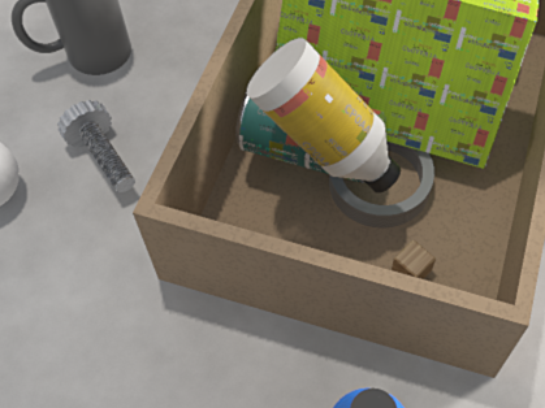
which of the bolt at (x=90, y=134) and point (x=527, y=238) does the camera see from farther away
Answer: bolt at (x=90, y=134)
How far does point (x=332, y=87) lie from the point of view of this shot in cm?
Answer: 59.1
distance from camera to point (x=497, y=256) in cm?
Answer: 70.0
